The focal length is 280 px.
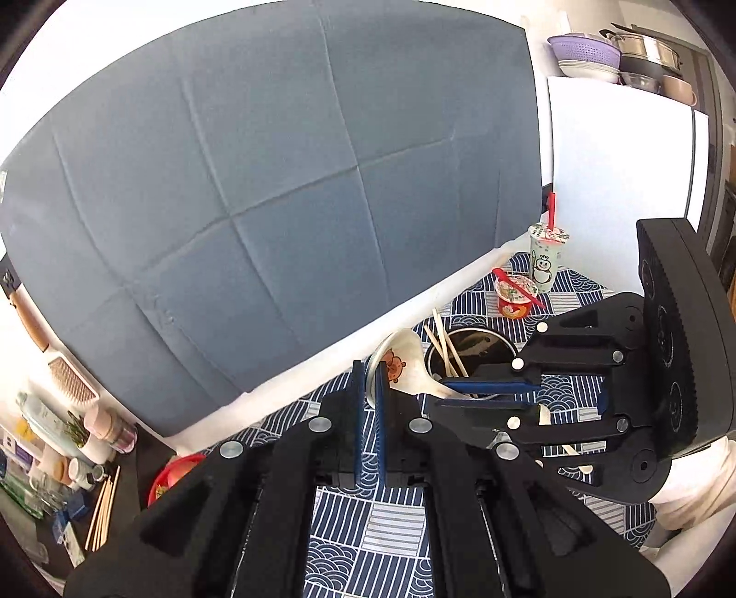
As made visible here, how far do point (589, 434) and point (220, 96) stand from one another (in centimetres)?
46.7

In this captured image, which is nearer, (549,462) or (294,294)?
(549,462)

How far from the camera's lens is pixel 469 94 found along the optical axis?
42.6 cm

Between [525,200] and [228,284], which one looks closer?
[228,284]

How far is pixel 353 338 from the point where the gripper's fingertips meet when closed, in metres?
0.428

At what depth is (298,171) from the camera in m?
0.361

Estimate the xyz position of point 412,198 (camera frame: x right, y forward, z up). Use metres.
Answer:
(0.082, 0.479, 0.180)

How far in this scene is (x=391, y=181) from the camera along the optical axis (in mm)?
441

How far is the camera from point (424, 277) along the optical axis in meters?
0.593

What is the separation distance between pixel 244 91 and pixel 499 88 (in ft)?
1.728

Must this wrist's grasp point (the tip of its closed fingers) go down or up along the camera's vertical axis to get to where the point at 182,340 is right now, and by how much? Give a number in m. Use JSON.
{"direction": "down", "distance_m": 0.030}

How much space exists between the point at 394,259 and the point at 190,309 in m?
0.364

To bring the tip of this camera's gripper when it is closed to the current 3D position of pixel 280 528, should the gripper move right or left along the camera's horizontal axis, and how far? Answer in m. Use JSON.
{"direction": "left", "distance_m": 0.018}

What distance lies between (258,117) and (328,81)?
11.4 centimetres

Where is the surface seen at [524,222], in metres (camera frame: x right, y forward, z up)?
(0.453, 0.705, 0.221)

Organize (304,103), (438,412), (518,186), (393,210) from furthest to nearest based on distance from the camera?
(518,186), (393,210), (304,103), (438,412)

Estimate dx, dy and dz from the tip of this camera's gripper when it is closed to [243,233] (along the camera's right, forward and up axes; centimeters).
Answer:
(-17.2, 23.2, 12.7)

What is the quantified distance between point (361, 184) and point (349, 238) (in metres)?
0.090

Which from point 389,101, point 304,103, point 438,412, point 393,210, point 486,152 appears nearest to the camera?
point 438,412

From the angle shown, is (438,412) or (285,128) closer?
(438,412)

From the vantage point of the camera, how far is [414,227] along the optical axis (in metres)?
0.512

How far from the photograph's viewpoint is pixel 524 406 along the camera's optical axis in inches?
4.94

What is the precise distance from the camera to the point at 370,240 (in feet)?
1.561

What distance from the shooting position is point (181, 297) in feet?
1.152

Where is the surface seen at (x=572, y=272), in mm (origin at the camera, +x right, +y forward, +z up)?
(493, 547, 65)

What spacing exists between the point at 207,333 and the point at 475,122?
631mm

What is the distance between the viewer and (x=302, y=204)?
15.25 inches
